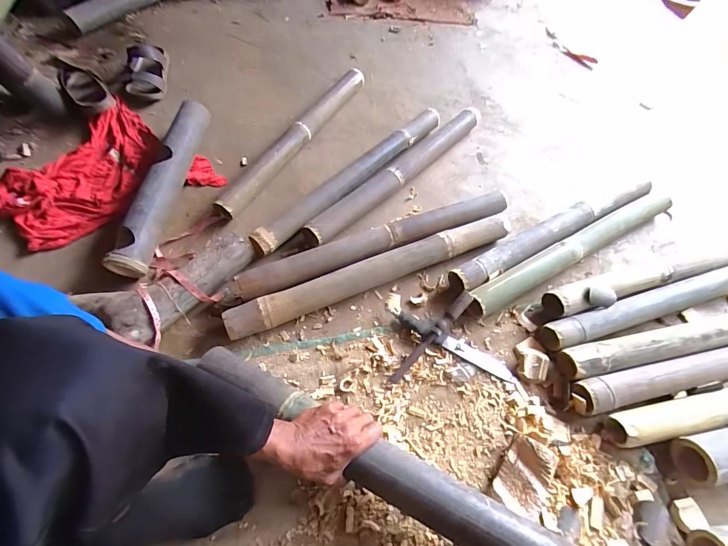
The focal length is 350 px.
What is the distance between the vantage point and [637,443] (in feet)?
1.912

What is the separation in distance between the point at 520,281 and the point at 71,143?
1142 millimetres

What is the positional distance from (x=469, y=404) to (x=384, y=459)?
0.217m

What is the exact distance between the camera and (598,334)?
0.683 meters

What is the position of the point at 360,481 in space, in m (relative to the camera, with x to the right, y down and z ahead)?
(-0.006, 0.303, 0.507)

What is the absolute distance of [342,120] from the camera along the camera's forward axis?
1.044m

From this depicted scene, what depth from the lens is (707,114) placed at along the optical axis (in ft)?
3.852

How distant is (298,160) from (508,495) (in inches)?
34.29

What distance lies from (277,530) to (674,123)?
1470 mm

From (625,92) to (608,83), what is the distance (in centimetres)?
5.7

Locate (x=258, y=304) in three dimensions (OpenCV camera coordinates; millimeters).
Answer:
(-200, 60, 662)

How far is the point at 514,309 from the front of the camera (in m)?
0.743

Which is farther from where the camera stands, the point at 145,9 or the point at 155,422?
the point at 145,9

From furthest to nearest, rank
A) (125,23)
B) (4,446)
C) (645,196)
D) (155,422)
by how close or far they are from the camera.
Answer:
(125,23)
(645,196)
(155,422)
(4,446)

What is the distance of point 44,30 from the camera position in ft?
3.886

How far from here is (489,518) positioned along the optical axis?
460mm

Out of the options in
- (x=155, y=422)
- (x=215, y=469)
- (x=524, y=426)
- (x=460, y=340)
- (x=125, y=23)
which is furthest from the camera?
(x=125, y=23)

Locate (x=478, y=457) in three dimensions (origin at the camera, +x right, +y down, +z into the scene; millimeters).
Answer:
(197, 318, 602)

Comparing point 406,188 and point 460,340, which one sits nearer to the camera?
point 460,340

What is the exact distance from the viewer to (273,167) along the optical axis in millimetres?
874

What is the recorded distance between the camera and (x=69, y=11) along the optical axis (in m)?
1.135

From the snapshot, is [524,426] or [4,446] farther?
[524,426]

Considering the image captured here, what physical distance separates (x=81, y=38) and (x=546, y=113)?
1.522 m
